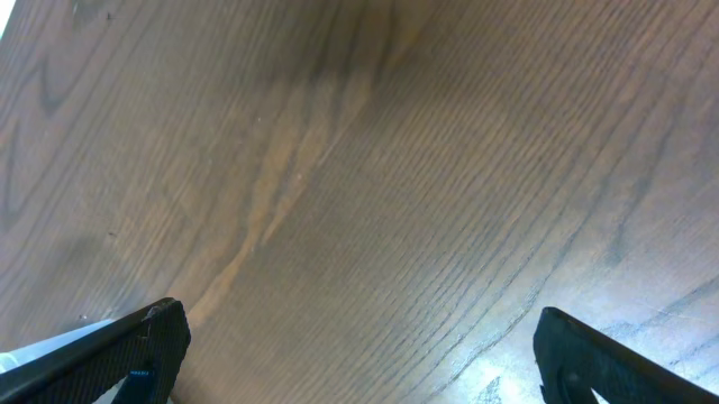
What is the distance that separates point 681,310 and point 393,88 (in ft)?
0.692

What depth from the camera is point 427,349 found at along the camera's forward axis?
24.9 centimetres

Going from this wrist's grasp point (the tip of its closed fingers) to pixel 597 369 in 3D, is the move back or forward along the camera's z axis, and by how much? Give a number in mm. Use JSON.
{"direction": "back", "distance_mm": 25}

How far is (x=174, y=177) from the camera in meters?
0.306

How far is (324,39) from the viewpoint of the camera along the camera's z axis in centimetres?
25.5

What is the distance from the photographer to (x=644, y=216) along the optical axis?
20.3 cm

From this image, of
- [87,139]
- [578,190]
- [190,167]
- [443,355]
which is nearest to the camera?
[578,190]

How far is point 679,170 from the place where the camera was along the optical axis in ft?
0.643

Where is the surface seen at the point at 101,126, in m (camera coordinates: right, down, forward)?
(-0.232, -0.068, 0.329)

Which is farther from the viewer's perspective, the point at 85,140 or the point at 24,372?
the point at 85,140

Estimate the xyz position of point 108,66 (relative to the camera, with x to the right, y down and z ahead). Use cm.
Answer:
(-22.0, -11.9, 32.1)

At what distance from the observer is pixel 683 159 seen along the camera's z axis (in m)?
0.195

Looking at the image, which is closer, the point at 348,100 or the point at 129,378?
the point at 129,378

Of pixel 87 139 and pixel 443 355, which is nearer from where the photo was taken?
pixel 443 355

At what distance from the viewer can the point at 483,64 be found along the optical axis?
223 mm

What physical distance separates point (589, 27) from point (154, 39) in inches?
12.55

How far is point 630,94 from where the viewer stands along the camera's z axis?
20.0 centimetres

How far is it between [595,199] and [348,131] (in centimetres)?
15.8

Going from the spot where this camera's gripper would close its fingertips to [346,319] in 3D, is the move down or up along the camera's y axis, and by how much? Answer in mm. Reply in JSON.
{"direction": "down", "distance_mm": 52}

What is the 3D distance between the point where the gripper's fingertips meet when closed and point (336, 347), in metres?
0.192

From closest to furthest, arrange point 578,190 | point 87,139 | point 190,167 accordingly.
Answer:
point 578,190, point 190,167, point 87,139

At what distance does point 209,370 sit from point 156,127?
0.214 m

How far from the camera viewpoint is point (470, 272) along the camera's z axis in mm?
236

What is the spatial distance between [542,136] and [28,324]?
518 millimetres

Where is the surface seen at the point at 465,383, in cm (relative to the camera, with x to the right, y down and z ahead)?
(7.3, 12.2, 24.2)

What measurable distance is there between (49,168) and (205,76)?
0.668ft

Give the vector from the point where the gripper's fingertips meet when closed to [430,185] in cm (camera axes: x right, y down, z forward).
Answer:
(4.9, -4.5, 14.4)
